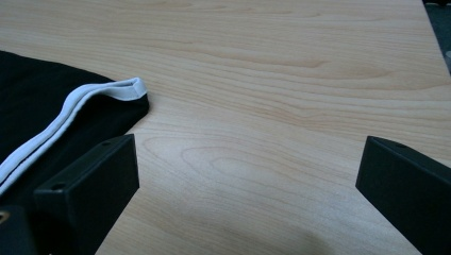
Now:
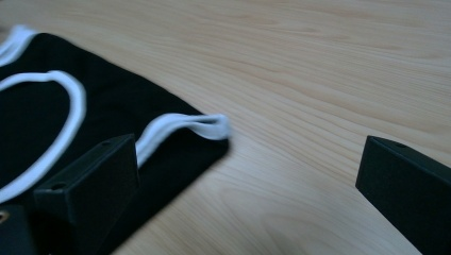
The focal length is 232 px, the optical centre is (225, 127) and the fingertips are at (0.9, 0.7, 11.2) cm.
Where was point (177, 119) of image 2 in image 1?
[91, 88]
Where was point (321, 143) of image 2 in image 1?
[231, 90]
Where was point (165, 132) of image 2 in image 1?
[80, 101]
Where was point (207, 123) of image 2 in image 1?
[122, 86]
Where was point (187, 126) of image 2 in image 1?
[102, 92]
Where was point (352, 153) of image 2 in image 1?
[258, 92]
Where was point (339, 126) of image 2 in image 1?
[246, 75]
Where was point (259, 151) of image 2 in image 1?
[176, 105]
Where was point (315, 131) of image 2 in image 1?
[226, 81]
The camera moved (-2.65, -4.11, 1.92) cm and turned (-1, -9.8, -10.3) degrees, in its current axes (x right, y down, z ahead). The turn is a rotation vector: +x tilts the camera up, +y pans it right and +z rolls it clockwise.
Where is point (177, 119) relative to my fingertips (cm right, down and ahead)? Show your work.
Match in image 1: (91, 88)
Lens distortion: small
Corrected for the turn = (91, 88) rotated by (1, 9.8, 10.3) degrees = (148, 69)
Shift in y = 69 - 119 = -50 px
Pixels from centre = 69 - 127 = -58 px
Depth = (focal length · move down - pixels from centre · move ahead) / shift = (232 · (-4.11) - (-58) · 1.92) / (-50) = (-953.52 - (-111.36)) / (-50) = -842.16 / (-50) = 16.8 cm
Right of the camera = (x - centre x) · depth / focal length = (177 - 225) · 16.8 / 232 = -3.5 cm
Down from the camera = (y - centre y) · depth / focal length = (119 - 127) · 16.8 / 232 = -0.6 cm
Offset = (right, down, depth) - fingertips = (-3.5, -0.6, 16.8) - (0.9, 0.7, 11.2) = (-4.4, -1.3, 5.6) cm
Between the fingers? no
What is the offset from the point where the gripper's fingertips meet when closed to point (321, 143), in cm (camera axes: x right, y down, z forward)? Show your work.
Match in image 1: (231, 90)
Lens distortion: small
Corrected for the turn = (231, 90) rotated by (1, 9.8, 10.3) degrees = (278, 90)
Shift in y = 90 - 143 = -53 px
Pixels from centre = 90 - 127 = -37 px
Depth = (focal length · move down - pixels from centre · move ahead) / shift = (232 · (-4.11) - (-37) · 1.92) / (-53) = (-953.52 - (-71.04)) / (-53) = -882.48 / (-53) = 16.7 cm
Right of the camera = (x - centre x) · depth / focal length = (321 - 225) · 16.7 / 232 = 6.9 cm
Down from the camera = (y - centre y) · depth / focal length = (143 - 127) · 16.7 / 232 = 1.2 cm
Offset = (right, down, depth) - fingertips = (6.9, 1.2, 16.7) - (0.9, 0.7, 11.2) = (6.0, 0.5, 5.5) cm
Between the fingers? no
